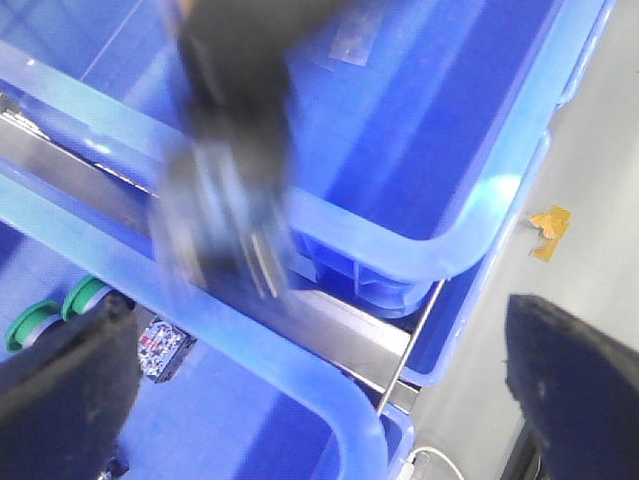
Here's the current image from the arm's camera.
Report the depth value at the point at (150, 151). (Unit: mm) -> 206
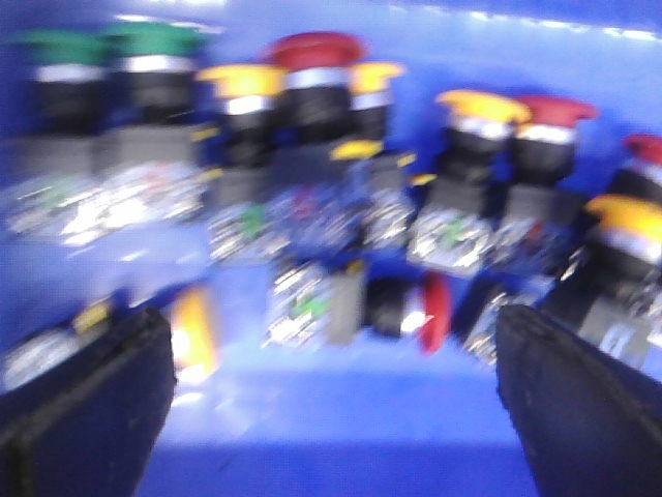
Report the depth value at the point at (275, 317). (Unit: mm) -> 214
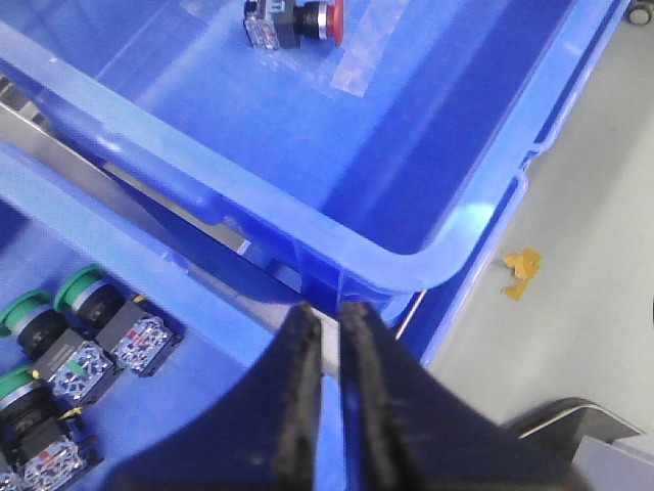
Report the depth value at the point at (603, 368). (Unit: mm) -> 987
